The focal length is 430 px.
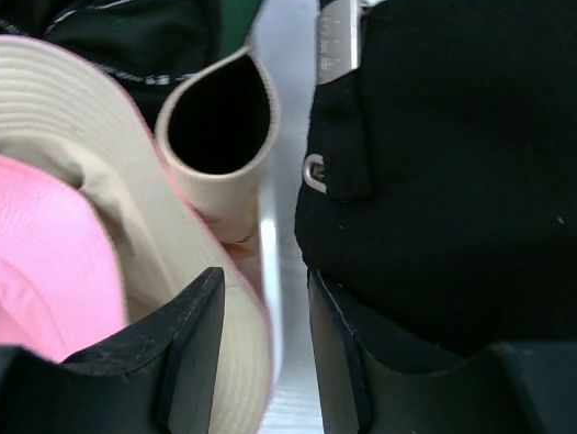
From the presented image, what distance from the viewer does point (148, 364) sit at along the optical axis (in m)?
0.067

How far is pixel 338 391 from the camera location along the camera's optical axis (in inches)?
3.37

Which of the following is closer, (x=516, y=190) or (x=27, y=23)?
(x=516, y=190)

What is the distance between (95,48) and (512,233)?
26.9cm

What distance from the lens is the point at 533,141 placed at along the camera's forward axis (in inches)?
4.30

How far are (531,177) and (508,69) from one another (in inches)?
1.09

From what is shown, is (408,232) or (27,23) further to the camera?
(27,23)

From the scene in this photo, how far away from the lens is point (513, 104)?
0.364 feet

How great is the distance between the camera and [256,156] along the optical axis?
19.2cm

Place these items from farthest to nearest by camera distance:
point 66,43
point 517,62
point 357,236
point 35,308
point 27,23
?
point 27,23, point 66,43, point 35,308, point 357,236, point 517,62

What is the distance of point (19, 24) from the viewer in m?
0.306

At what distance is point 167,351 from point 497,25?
0.357ft

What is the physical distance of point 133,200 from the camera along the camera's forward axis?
10.17 inches

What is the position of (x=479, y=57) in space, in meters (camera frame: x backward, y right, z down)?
(-0.113, 0.049, -0.041)

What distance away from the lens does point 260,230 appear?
0.790 feet

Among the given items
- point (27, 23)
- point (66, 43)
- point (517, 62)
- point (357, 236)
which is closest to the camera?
point (517, 62)

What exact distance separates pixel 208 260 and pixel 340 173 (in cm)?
11.4

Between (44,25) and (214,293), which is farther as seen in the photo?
(44,25)

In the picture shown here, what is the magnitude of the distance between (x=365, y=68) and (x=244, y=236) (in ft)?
0.548

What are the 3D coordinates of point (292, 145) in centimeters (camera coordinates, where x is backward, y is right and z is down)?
(-33.7, 0.3, -5.5)

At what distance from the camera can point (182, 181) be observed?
0.631ft

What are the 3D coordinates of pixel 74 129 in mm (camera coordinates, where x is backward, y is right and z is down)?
(-263, -134, -55)

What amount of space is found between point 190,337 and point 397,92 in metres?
0.086
